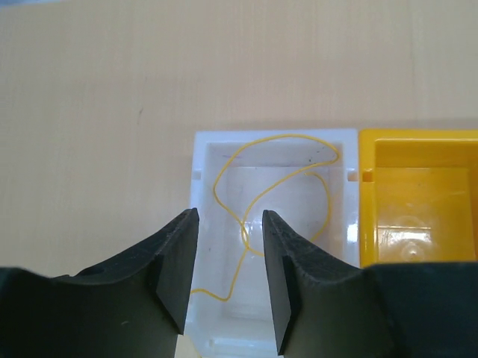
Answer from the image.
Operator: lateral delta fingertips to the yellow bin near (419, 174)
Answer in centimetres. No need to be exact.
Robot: It comes to 17 centimetres to the right.
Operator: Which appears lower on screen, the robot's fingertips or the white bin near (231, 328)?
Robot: The white bin near (231, 328) is lower in the image.
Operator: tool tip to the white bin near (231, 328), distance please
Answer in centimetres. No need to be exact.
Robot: Distance is 16 centimetres.
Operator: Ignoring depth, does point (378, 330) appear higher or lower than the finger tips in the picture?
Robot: Point (378, 330) is lower in the picture.
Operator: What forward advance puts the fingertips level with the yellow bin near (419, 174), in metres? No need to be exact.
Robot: I'd say 0.09 metres.
